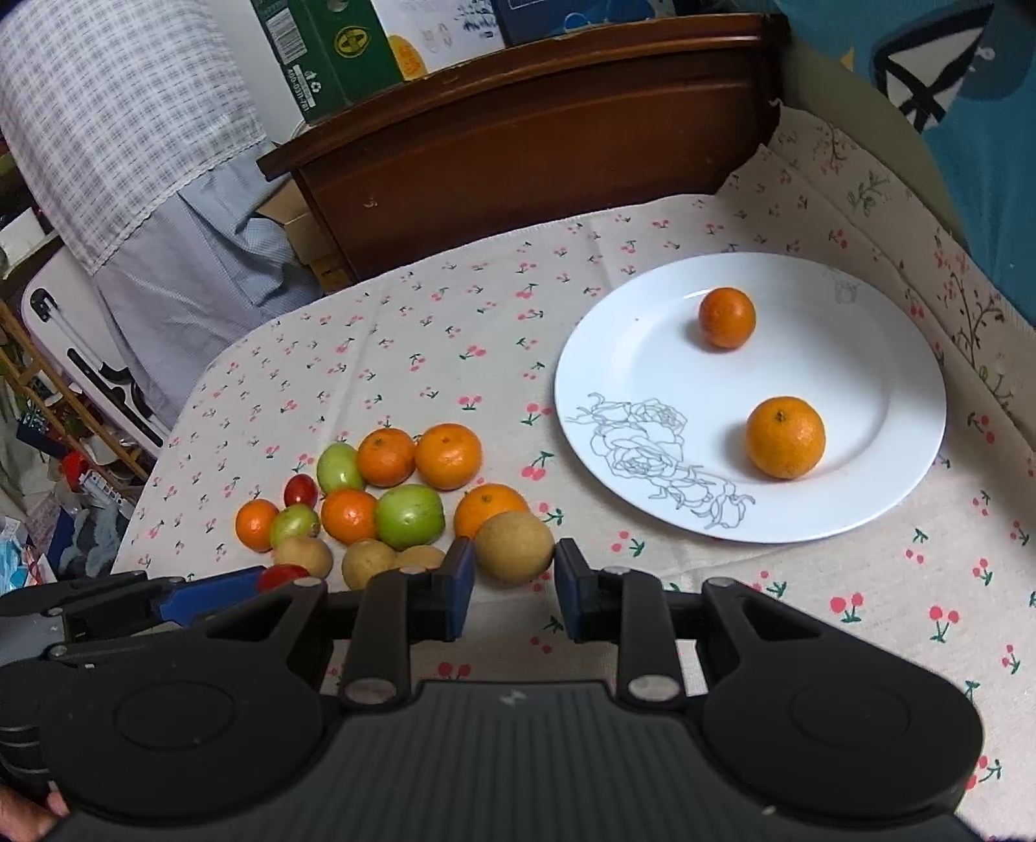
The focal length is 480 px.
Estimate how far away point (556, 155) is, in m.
0.360
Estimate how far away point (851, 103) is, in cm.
18.2
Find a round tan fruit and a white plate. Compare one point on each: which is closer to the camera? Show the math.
Round tan fruit: at (512, 542), depth ≈ 14.2 cm
White plate: at (653, 407), depth ≈ 22.5 cm
Depths: 14.2 < 22.5
Closer to the camera: round tan fruit
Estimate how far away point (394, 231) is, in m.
0.439
